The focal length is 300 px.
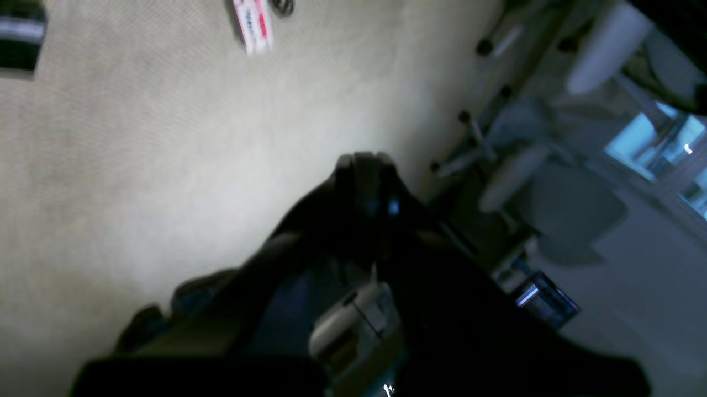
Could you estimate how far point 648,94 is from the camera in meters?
1.037

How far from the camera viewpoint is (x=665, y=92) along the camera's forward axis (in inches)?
39.55

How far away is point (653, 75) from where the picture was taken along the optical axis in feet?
3.309

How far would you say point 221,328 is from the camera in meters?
0.055
